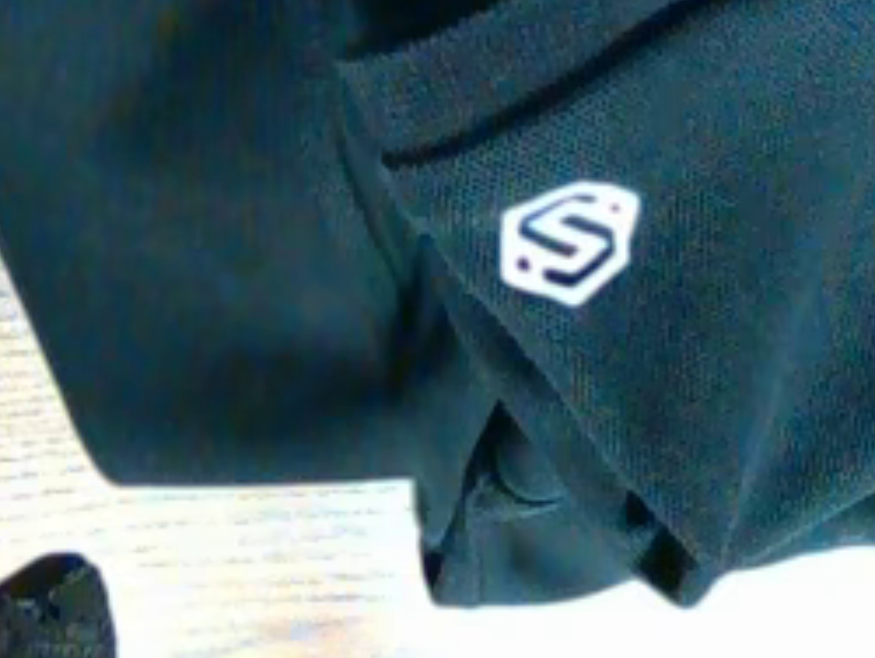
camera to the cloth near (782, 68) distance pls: The estimated depth of the cloth near (782, 68) from the camera is 14.6 cm.
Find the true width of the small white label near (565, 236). The small white label near (565, 236) is approximately 1.7 cm in width.
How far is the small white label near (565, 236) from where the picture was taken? The distance between the camera and the small white label near (565, 236) comes out to 15.1 cm.
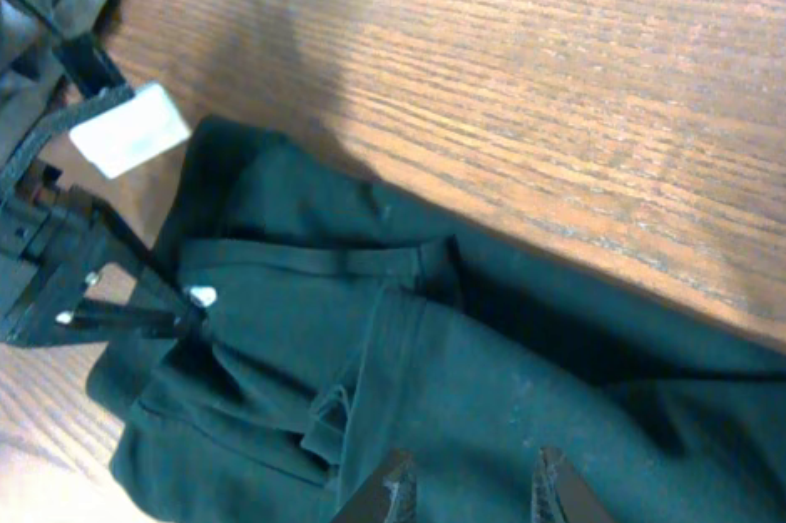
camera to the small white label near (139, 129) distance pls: The estimated depth of the small white label near (139, 129) from the camera is 23.7 cm.
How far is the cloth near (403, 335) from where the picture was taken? The distance between the camera and the cloth near (403, 335) comes out to 24.9 cm.
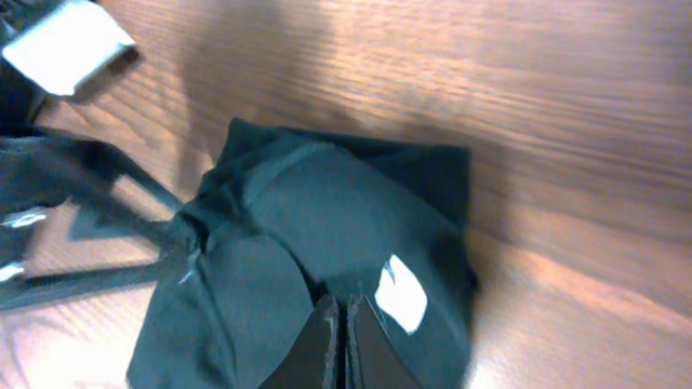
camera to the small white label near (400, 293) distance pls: The estimated depth of the small white label near (400, 293) from the camera is 19.7 cm.
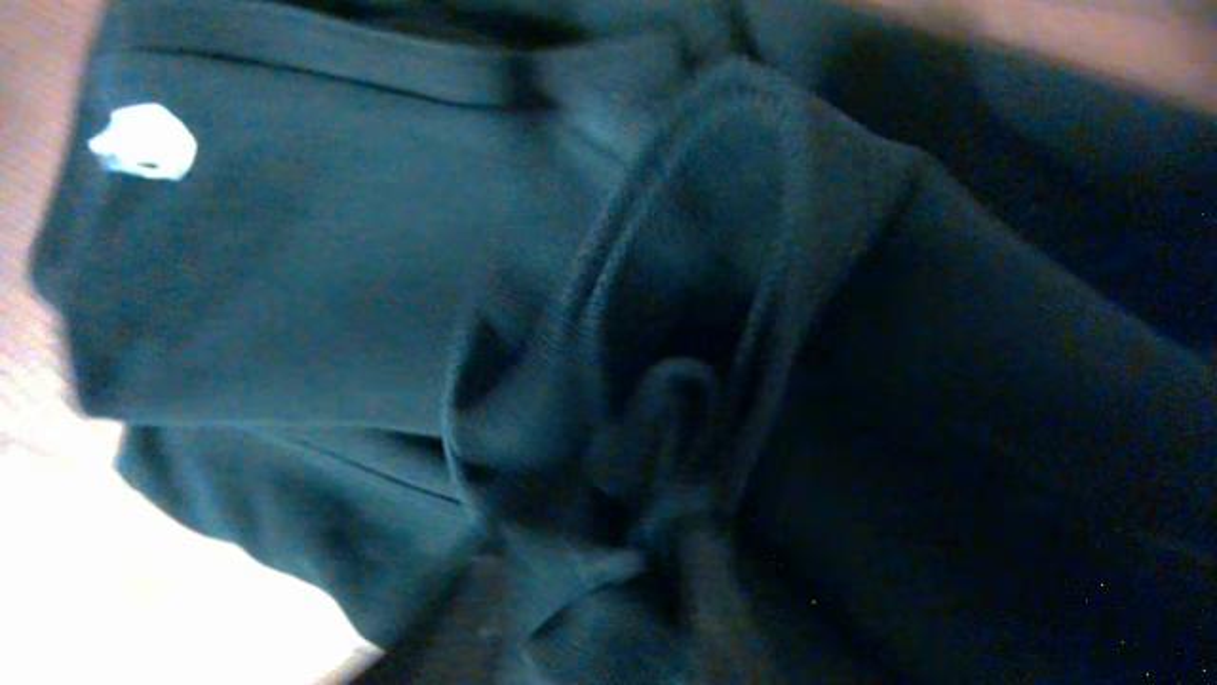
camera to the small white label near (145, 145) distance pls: The estimated depth of the small white label near (145, 145) from the camera is 13.7 cm.
